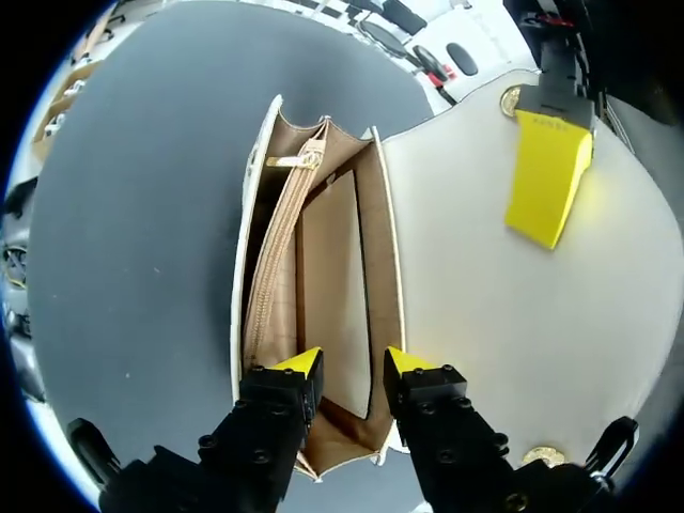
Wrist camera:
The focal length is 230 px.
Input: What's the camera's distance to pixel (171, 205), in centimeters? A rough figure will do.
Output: 15 cm.
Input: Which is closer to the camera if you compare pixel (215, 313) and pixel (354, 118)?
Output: Pixel (215, 313).
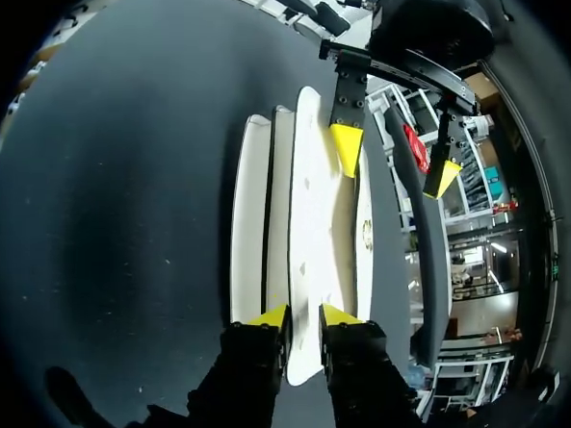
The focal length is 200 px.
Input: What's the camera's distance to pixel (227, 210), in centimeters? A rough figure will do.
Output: 17 cm.
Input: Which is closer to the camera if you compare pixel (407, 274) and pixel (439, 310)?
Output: Pixel (407, 274).
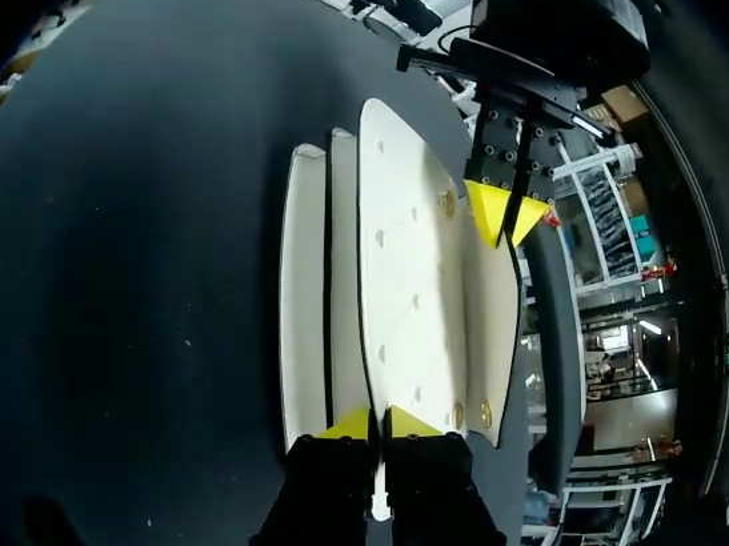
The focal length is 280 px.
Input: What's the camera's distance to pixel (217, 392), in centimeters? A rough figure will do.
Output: 12 cm.
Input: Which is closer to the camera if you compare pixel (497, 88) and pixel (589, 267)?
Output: Pixel (497, 88).
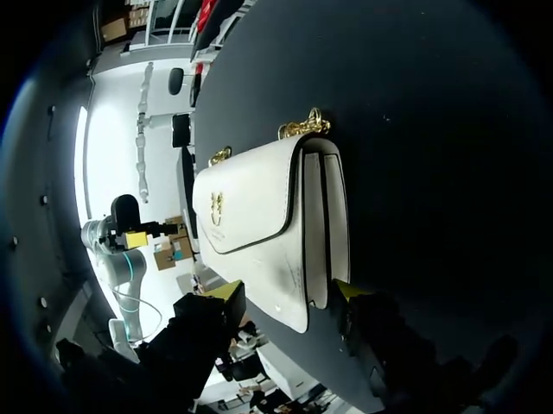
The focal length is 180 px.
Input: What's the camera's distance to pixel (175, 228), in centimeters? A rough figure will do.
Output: 31 cm.
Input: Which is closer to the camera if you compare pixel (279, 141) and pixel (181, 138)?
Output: Pixel (279, 141).
